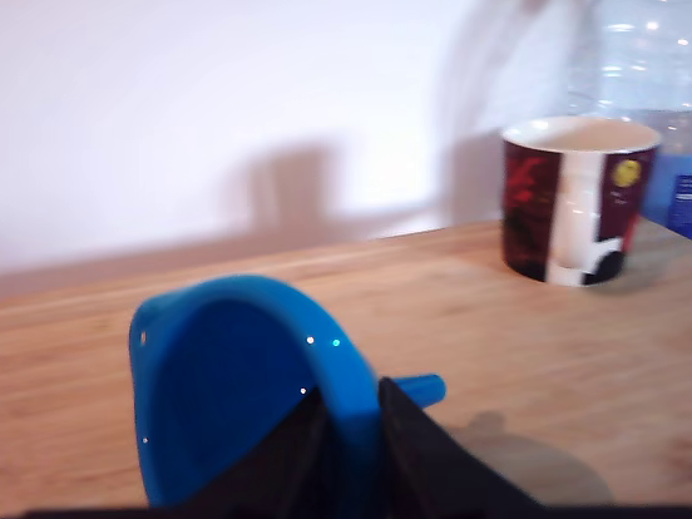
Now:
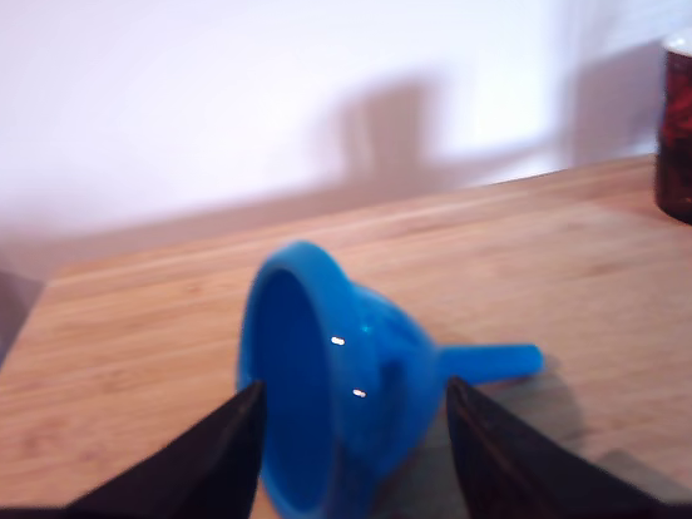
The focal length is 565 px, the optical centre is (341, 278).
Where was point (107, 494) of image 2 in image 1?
on the gripper
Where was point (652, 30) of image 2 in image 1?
[510, 116]
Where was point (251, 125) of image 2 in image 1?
[163, 177]
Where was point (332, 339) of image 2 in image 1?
moved
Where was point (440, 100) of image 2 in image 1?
[337, 164]
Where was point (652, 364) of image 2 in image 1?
[482, 382]
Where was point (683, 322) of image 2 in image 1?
[509, 351]
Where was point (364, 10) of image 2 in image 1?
[270, 84]
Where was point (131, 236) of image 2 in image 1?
[37, 277]
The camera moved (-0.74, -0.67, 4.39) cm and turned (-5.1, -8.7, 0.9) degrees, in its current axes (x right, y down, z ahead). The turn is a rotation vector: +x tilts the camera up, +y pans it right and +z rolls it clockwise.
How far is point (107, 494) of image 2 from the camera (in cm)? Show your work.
Same point in image 1: it moves with the camera, so can't triangulate
Estimated depth ≈ 8.4 cm
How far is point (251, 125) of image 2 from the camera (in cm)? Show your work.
Same point in image 1: (163, 177)
Lens distortion: small
Without the rotation = (163, 177) rotated by (5.1, 8.7, -0.9) degrees = (249, 131)
Disparity in y = 131 − 125 = 6 px, too small to triangulate
Estimated depth ≈ 45.0 cm
